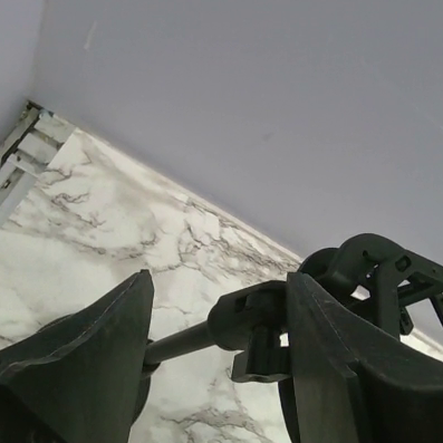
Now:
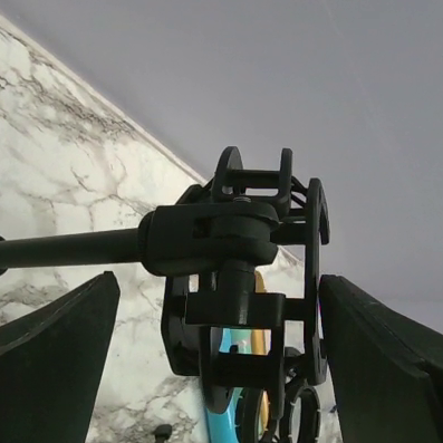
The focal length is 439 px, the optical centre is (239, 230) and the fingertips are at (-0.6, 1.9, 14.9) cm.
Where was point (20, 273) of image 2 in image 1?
[206, 395]
